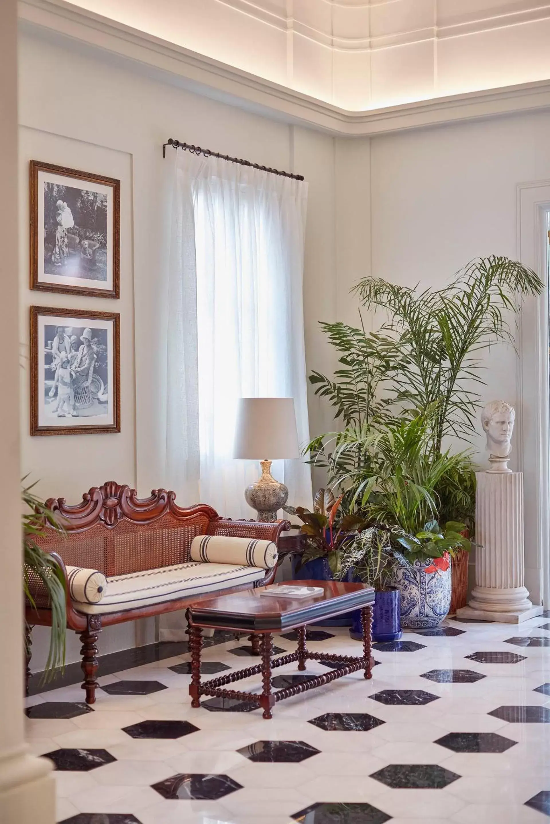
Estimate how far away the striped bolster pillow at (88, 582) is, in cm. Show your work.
Edges: (68, 584), (107, 584)
Physical size ≈ 18.7 cm
Size in pixels = 107 − 68 = 39 px
Focal length ≈ 940 px
Depth = focal length × physical size ÷ size in pixels = 940 × 18.7 ÷ 39 = 450.7 cm
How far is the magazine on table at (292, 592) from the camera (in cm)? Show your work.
Edges: (261, 591), (323, 591)
Physical size ≈ 31.4 cm
Size in pixels = 323 − 261 = 62 px
Depth = focal length × physical size ÷ size in pixels = 940 × 31.4 ÷ 62 = 476.1 cm
